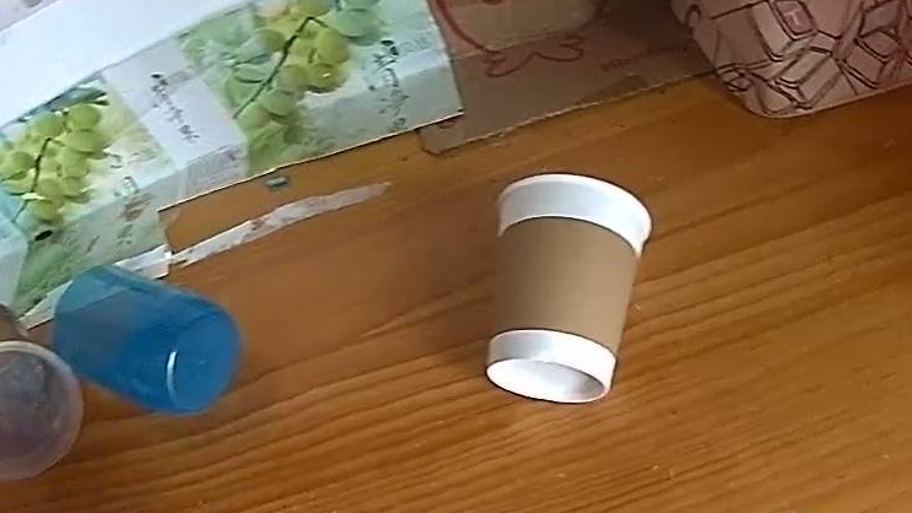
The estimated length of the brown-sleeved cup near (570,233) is 10.1 cm.
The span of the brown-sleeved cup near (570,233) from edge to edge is 5.7 cm.
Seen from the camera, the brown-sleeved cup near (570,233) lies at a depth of 31.8 cm.
